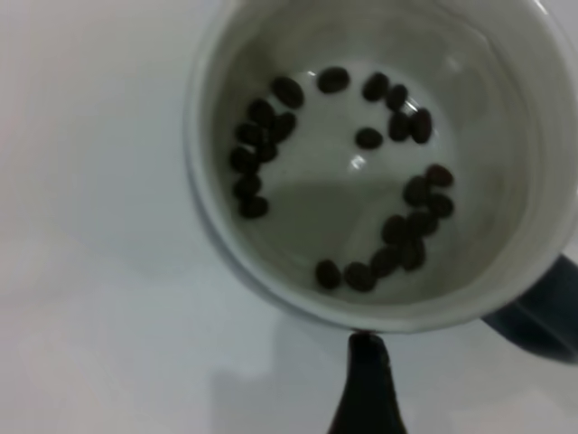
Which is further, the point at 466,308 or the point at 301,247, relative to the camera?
the point at 301,247

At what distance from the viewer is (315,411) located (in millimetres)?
199

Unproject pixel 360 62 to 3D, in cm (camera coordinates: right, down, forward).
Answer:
(2.8, -5.7, 19.9)

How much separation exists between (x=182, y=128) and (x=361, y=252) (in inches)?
3.10

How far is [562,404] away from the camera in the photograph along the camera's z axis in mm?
200

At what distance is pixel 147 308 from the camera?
200 millimetres

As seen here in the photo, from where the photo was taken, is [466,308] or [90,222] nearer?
[466,308]

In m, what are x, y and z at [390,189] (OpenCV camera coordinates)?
(0.038, -0.012, 0.198)

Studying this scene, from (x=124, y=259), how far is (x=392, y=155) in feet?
0.342

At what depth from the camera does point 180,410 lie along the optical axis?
0.199 m

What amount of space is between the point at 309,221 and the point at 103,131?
0.268 feet

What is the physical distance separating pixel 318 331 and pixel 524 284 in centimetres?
10.8

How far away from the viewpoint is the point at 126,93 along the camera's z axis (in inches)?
7.91

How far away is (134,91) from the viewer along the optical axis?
0.201 metres

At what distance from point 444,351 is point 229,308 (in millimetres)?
79

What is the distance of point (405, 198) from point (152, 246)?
93 mm

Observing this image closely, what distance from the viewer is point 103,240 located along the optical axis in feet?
0.657

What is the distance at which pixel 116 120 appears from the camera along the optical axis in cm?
20.1

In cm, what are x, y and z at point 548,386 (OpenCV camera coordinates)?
(9.5, 6.0, 20.0)

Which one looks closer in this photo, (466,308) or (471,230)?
(466,308)

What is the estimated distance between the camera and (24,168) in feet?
0.657
